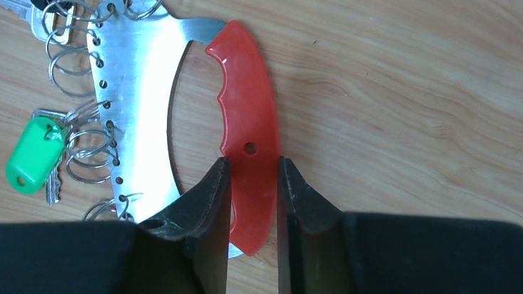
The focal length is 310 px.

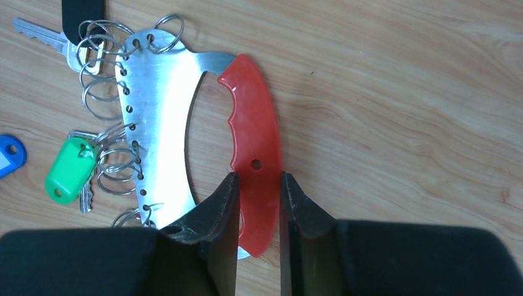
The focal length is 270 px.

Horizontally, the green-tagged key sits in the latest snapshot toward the left.
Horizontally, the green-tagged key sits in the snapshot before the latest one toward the left.
